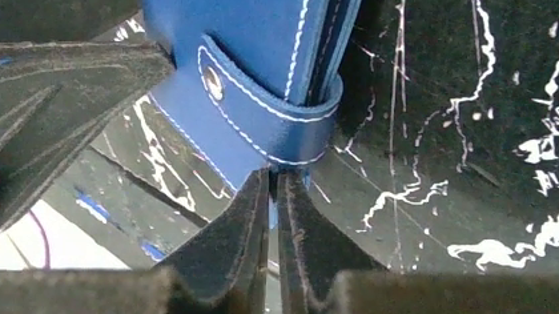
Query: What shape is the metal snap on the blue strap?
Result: The metal snap is round.
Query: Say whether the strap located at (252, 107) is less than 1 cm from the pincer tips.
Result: No
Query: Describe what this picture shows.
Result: A blue leather-like item with white stitching and a snapped strap sits by the dark gripper fingers, above a black surface with white marble-like veins.
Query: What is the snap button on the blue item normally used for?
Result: Fastening the strap closed
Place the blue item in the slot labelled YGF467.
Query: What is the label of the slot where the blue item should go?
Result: The slot's label is YGF467.
